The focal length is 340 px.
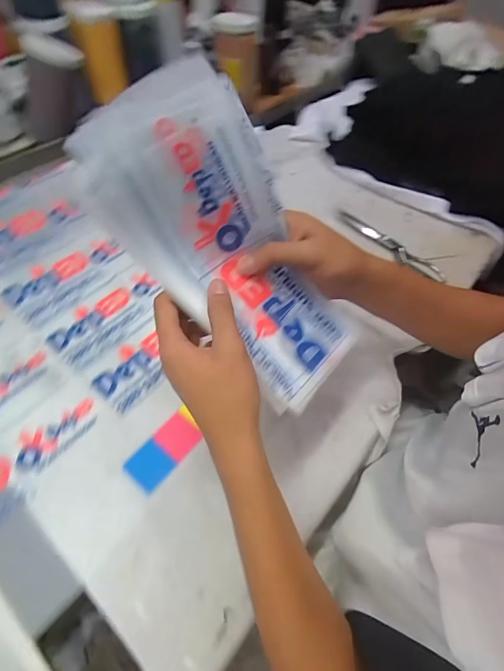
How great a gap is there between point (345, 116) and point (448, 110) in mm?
238

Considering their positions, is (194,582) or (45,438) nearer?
(194,582)

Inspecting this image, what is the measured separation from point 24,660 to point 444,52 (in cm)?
154.3

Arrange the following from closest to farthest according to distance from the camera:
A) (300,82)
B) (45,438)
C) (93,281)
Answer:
(45,438) → (93,281) → (300,82)

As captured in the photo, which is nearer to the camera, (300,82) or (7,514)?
(7,514)

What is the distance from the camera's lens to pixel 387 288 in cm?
34.7

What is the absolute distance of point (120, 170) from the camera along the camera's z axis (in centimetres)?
24.6

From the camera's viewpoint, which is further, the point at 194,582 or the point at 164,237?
the point at 194,582

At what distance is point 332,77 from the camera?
1.012 meters

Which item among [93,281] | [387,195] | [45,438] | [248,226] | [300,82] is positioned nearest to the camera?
[248,226]

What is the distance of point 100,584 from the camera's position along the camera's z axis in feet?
1.020

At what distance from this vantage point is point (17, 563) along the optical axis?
1.048ft

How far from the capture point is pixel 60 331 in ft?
1.518

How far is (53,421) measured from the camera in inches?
15.46

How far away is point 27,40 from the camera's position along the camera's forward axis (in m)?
0.650

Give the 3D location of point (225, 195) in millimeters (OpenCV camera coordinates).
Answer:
(-22, -114, 276)

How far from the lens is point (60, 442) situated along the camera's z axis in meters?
0.382

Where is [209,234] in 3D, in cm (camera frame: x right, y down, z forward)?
(-3.6, -8.6, 28.9)

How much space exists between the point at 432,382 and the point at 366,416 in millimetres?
1003

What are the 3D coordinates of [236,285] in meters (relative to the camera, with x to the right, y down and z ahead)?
(-0.014, -0.046, 0.306)

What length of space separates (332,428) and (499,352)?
0.646 ft

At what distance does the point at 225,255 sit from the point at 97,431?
0.837 ft

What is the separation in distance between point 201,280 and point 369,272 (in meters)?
0.160
